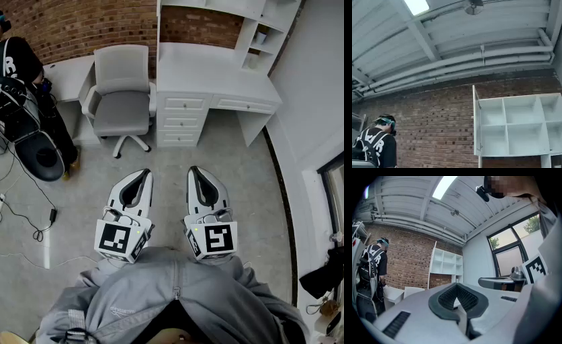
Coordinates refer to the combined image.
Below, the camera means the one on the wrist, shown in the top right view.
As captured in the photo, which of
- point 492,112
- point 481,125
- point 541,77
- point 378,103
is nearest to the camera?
point 481,125

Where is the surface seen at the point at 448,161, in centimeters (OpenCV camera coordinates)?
(-8.8, 101.9, 129.0)

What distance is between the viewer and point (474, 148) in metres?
0.796

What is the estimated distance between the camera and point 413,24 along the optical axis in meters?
1.457

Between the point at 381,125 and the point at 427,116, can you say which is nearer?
the point at 381,125

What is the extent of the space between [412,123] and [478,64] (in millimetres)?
1456

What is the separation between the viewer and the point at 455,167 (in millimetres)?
1226

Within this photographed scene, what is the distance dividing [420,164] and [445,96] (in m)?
1.162

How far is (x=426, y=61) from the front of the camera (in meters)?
2.225

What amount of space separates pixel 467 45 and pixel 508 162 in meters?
1.856

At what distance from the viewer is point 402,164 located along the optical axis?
138.9 cm

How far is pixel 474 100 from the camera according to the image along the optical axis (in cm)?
106.1

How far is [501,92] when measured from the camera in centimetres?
173.5

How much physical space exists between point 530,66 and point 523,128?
111.5cm

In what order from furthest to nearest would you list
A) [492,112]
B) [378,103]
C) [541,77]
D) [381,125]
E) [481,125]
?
[378,103]
[541,77]
[492,112]
[481,125]
[381,125]

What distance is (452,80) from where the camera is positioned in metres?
2.124

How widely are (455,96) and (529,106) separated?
111.9cm

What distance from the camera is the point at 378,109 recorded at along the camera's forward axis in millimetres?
2239

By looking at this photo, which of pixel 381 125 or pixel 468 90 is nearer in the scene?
pixel 381 125

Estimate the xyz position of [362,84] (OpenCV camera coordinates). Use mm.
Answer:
(-2309, -100, 2355)

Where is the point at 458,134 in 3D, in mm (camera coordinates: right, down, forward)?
(26, 695, 1500)

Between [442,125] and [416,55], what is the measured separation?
1383mm

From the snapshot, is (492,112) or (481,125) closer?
(481,125)
